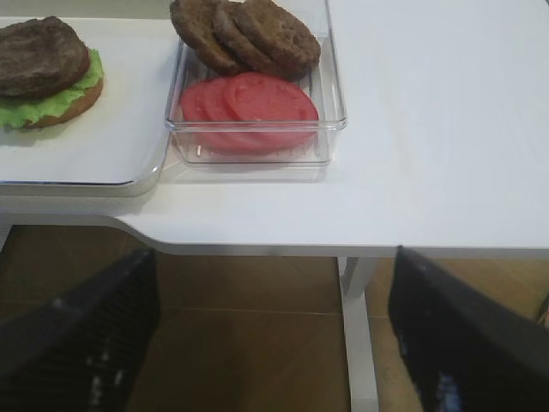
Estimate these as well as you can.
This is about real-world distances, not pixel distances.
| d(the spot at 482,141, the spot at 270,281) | 90 cm. |
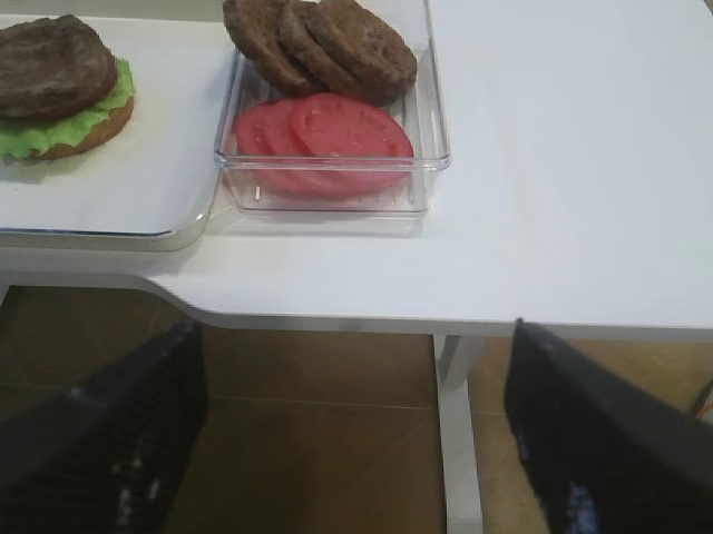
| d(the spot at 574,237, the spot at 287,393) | 91 cm. |
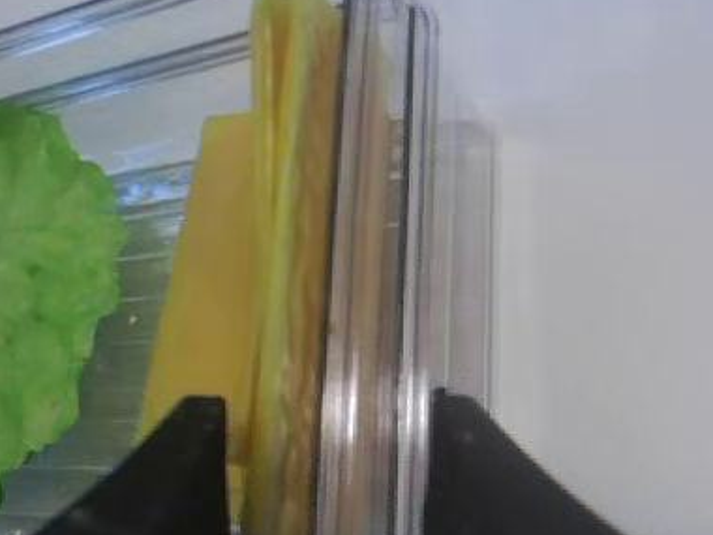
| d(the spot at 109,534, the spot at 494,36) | 18 cm. |
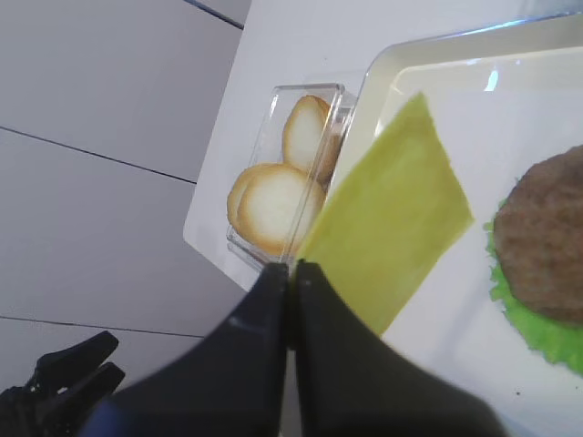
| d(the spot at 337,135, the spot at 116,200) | 79 cm. |
